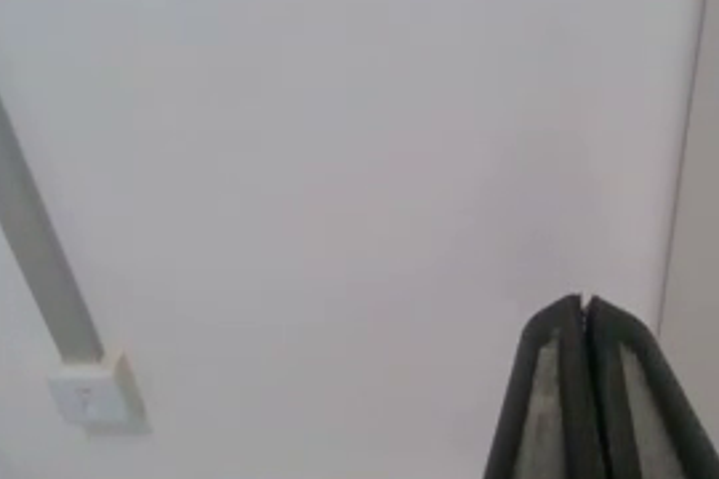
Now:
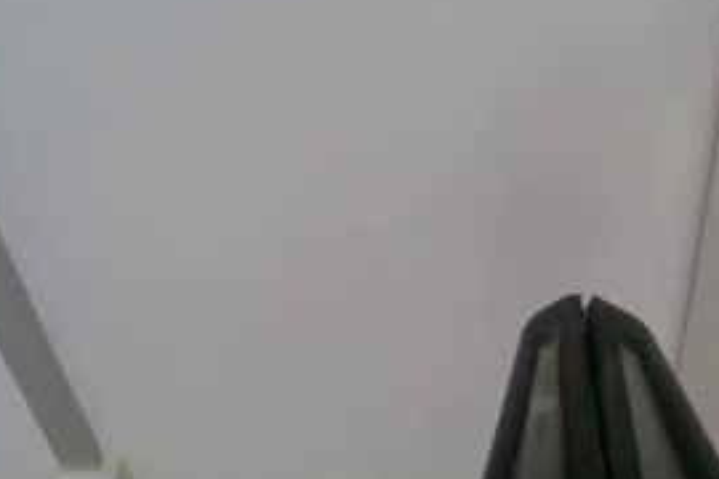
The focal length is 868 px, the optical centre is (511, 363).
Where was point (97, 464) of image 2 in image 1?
[98, 357]
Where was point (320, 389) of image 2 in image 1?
[319, 279]
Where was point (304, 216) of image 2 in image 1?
[304, 92]
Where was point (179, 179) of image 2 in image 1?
[183, 50]
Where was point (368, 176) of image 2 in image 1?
[366, 50]
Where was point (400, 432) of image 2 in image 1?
[397, 326]
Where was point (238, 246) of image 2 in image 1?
[239, 122]
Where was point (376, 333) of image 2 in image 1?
[374, 219]
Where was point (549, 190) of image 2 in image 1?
[542, 67]
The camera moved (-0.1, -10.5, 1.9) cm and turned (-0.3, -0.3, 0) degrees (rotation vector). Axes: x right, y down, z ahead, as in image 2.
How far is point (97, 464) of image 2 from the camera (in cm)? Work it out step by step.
Match in image 1: (98, 357)
Lens distortion: small
Without the rotation = (98, 357) rotated by (0.3, 0.3, 0) degrees = (104, 352)
Disparity in y = 352 - 464 = -112 px
Pixels from centre = 352 - 363 = -11 px
Depth = (focal length * move down - pixels from centre * move ahead) / disparity = (868 * (-10.5) - (-11) * 1.9) / (-112) = (-9114 - (-20.9)) / (-112) = -9093.1 / (-112) = 81.2 cm
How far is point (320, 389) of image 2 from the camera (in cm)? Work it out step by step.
Match in image 1: (319, 279)
Lens distortion: small
Without the rotation = (319, 279) rotated by (0.3, 0.3, 0) degrees = (324, 275)
Disparity in y = 275 - 389 = -114 px
Pixels from centre = 275 - 363 = -88 px
Depth = (focal length * move down - pixels from centre * move ahead) / disparity = (868 * (-10.5) - (-88) * 1.9) / (-114) = (-9114 - (-167.2)) / (-114) = -8946.8 / (-114) = 78.5 cm
